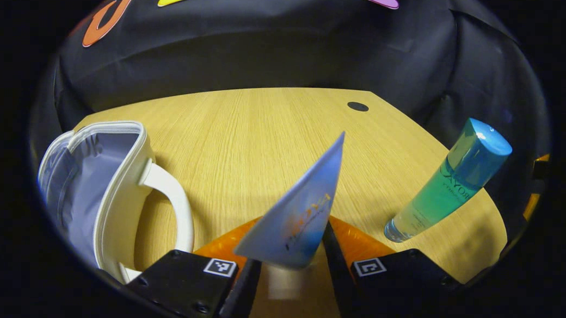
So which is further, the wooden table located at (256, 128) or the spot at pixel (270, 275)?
the wooden table located at (256, 128)

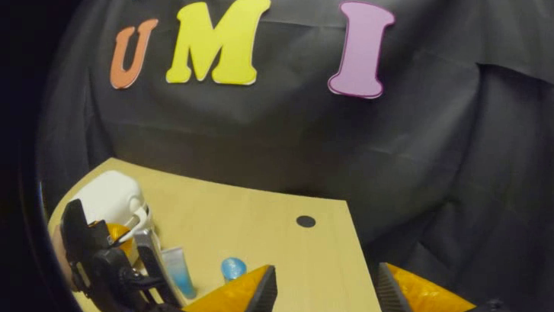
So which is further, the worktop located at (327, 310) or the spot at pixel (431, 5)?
the spot at pixel (431, 5)

